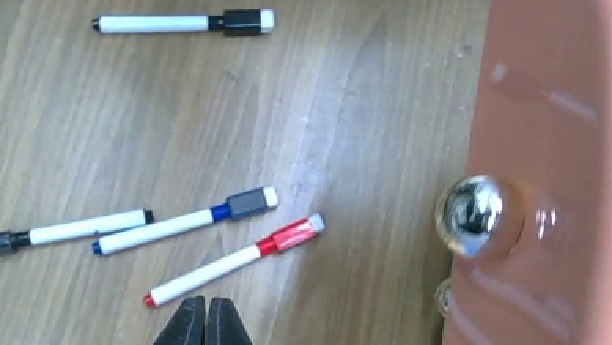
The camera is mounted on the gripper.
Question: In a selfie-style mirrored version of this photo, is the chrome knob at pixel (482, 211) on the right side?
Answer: no

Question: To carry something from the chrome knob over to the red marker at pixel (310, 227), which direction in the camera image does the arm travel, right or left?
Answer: left

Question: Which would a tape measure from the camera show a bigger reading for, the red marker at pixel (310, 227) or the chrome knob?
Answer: the red marker

